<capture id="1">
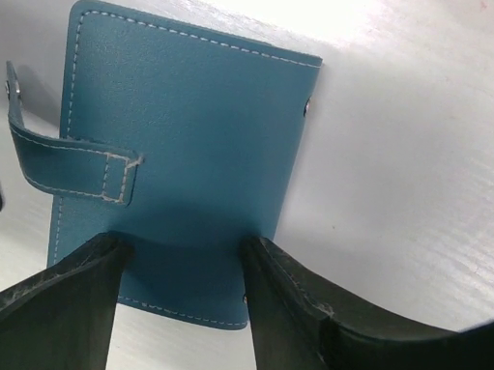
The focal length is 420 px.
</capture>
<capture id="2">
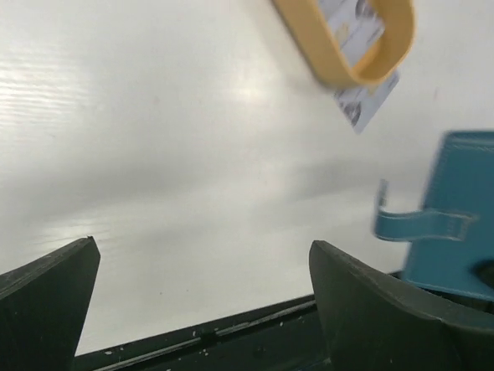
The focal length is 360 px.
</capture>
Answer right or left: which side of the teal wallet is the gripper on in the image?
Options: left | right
left
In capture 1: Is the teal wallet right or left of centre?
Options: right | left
left
